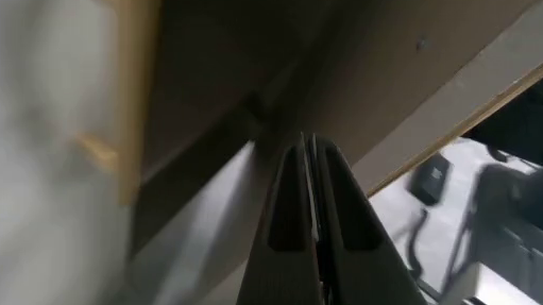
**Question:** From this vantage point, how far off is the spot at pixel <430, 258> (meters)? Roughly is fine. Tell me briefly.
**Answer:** The depth of the spot at pixel <430, 258> is 0.97 m.

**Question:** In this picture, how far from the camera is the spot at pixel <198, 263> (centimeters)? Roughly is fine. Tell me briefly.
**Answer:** The distance from the camera to the spot at pixel <198, 263> is 74 cm.

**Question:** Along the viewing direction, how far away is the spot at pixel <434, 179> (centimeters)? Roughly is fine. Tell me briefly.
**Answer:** The camera sees the spot at pixel <434, 179> at a depth of 112 cm.

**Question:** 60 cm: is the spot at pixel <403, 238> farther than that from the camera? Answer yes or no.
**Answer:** Yes

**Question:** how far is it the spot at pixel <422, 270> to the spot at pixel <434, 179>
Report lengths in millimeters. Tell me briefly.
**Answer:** Between the spot at pixel <422, 270> and the spot at pixel <434, 179>, the distance is 323 mm.

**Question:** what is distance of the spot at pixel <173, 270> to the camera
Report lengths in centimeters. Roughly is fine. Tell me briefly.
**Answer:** From where the picture was taken, the spot at pixel <173, 270> is about 71 cm away.

